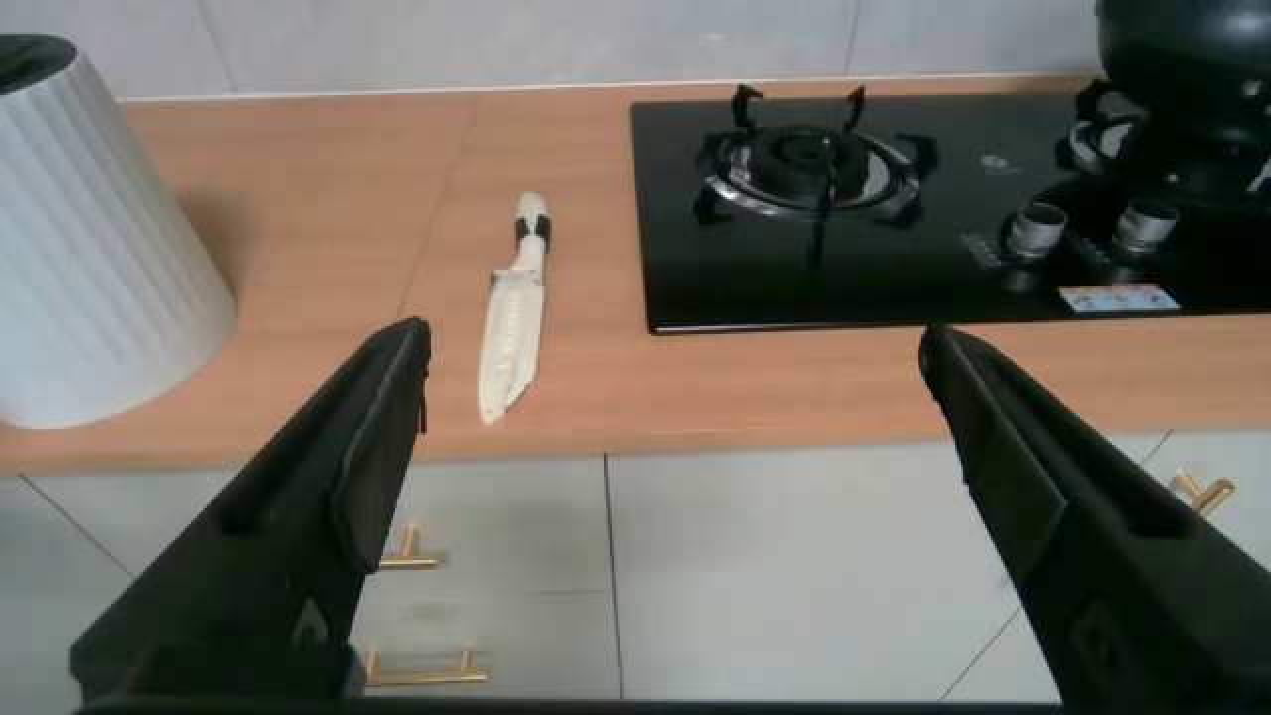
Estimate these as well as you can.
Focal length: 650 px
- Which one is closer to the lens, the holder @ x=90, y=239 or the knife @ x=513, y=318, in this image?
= holder
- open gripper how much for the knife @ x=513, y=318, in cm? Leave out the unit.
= 4.2
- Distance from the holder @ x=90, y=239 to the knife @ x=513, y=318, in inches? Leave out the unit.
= 9.7
